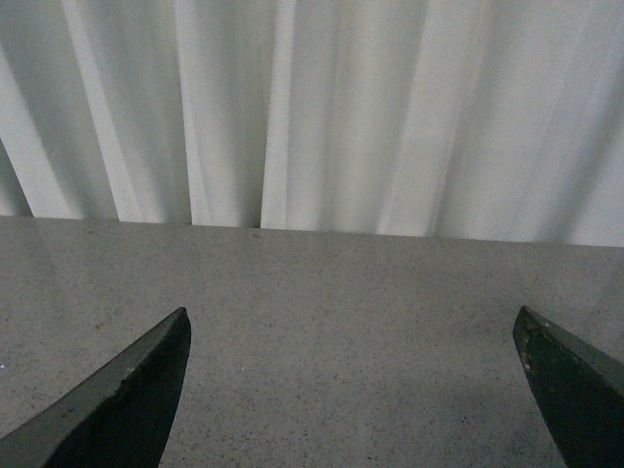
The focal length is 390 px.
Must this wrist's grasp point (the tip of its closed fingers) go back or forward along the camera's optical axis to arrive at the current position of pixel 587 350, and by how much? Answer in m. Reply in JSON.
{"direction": "back", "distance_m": 0.021}

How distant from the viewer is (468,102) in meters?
0.557

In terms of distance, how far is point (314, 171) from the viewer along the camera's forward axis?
61.4 cm

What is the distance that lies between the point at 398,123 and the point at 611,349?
1.307ft

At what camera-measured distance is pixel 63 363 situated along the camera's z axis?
42.1 centimetres

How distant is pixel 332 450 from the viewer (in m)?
0.346

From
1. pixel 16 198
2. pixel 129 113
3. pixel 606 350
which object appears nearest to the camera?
pixel 606 350

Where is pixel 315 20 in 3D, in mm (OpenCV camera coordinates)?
(5, -278, 492)

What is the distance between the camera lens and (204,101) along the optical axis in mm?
552

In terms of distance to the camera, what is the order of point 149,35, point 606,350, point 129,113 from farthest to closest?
point 129,113
point 149,35
point 606,350

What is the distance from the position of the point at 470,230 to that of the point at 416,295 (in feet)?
0.666

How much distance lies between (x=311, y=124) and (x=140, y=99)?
0.847 feet

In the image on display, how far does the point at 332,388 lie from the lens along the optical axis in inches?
15.85

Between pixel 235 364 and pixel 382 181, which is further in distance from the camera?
pixel 382 181

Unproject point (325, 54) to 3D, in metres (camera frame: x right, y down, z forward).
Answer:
(0.018, -0.248, 0.518)

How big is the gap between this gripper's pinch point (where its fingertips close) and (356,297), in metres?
0.433

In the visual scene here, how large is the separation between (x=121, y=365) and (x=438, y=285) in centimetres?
53.0

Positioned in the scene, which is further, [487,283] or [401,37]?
[487,283]

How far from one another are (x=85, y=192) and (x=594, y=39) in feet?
2.618

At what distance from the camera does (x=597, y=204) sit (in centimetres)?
61.9

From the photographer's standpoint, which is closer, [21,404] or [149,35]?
[21,404]

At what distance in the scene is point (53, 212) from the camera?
682 millimetres

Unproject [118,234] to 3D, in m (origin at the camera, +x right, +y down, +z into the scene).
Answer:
(-0.324, -0.009, 0.649)

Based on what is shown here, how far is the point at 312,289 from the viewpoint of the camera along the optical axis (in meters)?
0.542

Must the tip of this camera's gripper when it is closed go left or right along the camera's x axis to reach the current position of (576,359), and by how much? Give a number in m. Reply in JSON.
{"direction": "right", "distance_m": 0.045}

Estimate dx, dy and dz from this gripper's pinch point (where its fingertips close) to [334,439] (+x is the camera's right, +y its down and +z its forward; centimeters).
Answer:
(1.2, 16.2, 25.3)

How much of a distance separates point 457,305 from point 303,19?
421 millimetres
